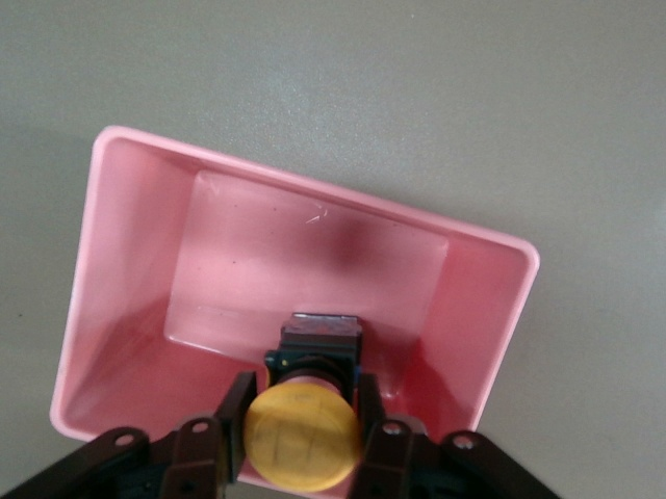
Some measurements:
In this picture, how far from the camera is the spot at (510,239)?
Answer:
13.2 cm from the camera.
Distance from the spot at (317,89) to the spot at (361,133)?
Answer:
Just about 2.8 cm.
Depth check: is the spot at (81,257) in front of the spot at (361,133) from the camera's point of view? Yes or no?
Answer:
yes
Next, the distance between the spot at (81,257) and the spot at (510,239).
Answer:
Around 13.8 cm.
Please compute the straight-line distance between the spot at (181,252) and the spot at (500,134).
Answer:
Roughly 16.2 cm in a straight line.
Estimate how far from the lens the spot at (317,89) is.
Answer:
Close to 18.5 cm.
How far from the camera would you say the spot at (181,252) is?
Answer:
It's about 19.7 cm away.
